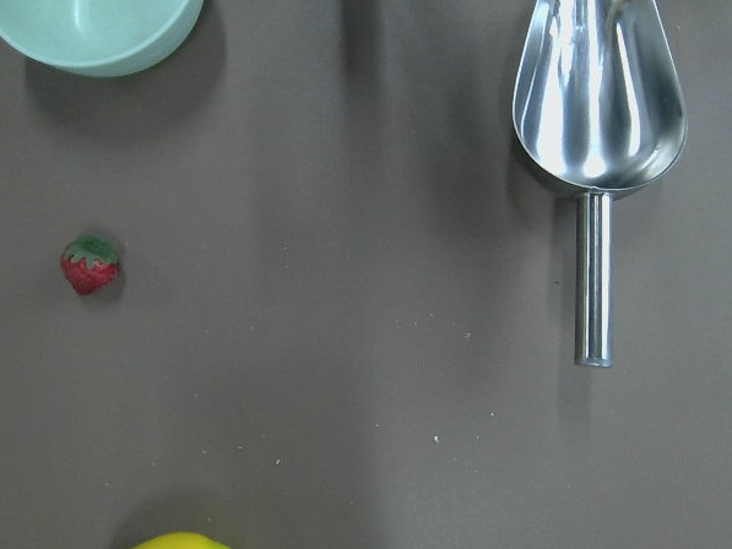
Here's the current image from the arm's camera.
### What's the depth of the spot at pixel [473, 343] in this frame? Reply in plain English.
The depth of the spot at pixel [473, 343] is 34.7 centimetres.

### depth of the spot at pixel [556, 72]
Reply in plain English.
The spot at pixel [556, 72] is at a depth of 33.9 centimetres.

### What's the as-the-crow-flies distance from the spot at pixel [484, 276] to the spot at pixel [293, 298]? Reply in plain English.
Between the spot at pixel [484, 276] and the spot at pixel [293, 298], the distance is 12.0 centimetres.

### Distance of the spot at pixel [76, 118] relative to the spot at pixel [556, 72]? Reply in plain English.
Going straight from the spot at pixel [556, 72] to the spot at pixel [76, 118] covers 30.7 centimetres.

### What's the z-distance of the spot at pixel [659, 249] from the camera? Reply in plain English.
From where the picture was taken, the spot at pixel [659, 249] is about 34.4 centimetres away.

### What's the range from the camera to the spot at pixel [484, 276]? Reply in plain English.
From the lens, the spot at pixel [484, 276] is about 35.0 centimetres away.

